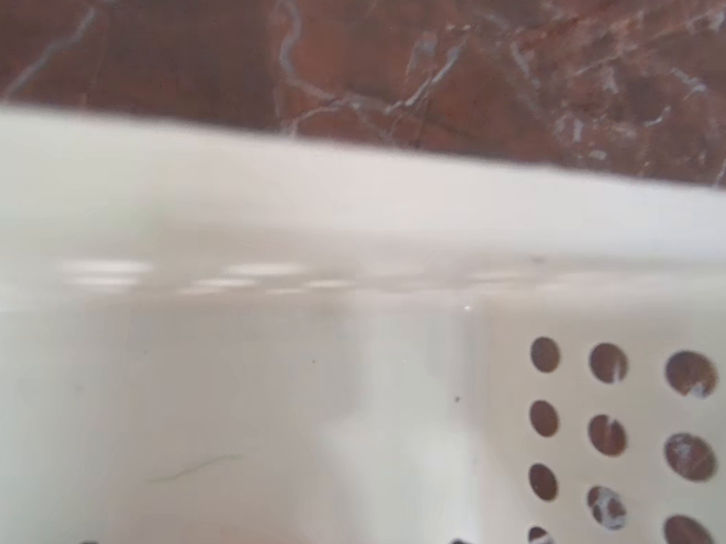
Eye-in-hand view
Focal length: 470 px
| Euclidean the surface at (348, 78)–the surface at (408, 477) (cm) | 9.9 |
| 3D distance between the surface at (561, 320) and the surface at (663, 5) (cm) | 13.9 |
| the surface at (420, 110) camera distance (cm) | 14.1 |
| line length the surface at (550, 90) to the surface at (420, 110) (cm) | 5.2 |
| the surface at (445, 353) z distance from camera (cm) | 13.3 |
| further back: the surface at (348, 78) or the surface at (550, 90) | surface at (550, 90) |
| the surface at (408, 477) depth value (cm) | 12.7 |
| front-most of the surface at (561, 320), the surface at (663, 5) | surface at (561, 320) |
